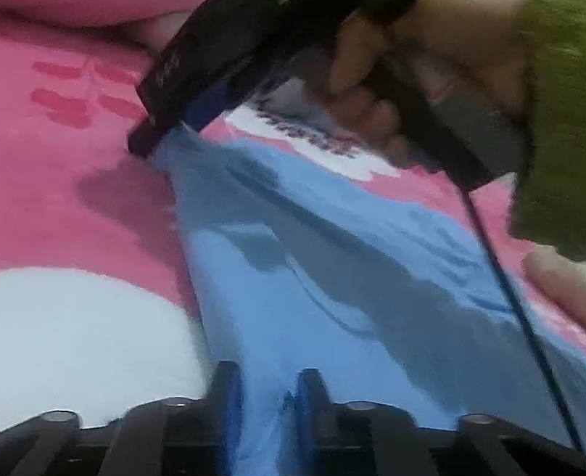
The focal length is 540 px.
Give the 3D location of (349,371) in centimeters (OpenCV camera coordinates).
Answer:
(2.0, 4.5, 18.3)

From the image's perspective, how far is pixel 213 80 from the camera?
260mm

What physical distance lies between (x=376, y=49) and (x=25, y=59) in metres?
0.334

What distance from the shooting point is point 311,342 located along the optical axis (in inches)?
7.41

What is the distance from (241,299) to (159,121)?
0.128 meters

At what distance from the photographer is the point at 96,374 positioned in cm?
14.7

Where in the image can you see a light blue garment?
(339, 271)

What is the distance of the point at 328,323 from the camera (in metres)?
0.204

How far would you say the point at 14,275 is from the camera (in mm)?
168

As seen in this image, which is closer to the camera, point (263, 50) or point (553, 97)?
point (553, 97)

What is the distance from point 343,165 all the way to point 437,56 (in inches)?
12.89

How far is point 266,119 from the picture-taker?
0.575m

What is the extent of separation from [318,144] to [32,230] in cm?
41.5

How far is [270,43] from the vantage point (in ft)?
0.797

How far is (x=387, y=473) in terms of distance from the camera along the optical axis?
0.079 m

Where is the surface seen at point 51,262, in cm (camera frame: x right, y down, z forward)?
(-8.7, 0.8, 18.5)

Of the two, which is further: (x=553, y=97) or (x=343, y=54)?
(x=343, y=54)

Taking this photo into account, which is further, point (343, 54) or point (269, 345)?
point (343, 54)
